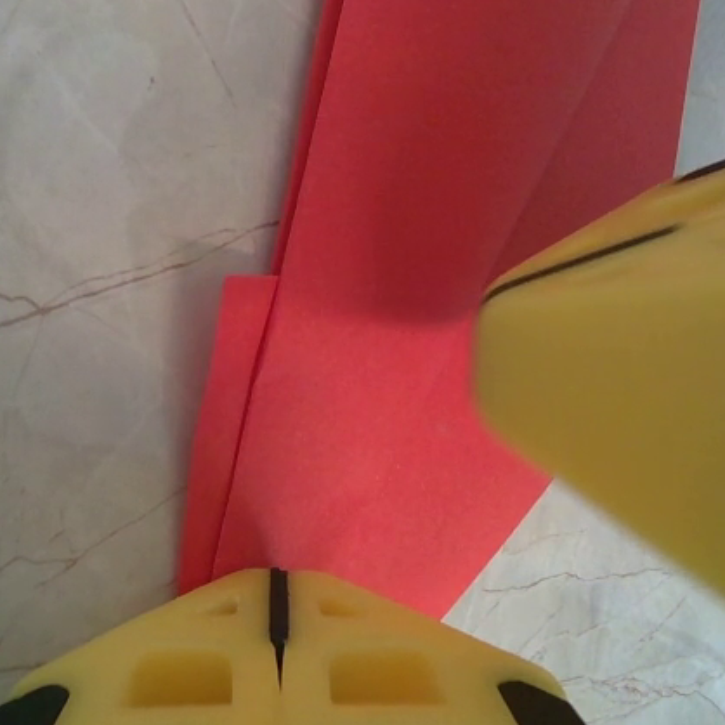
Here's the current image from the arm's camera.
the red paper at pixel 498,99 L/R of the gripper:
Right
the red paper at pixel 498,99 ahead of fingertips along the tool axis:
45 millimetres
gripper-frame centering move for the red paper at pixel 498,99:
Right 35 millimetres, up 61 millimetres
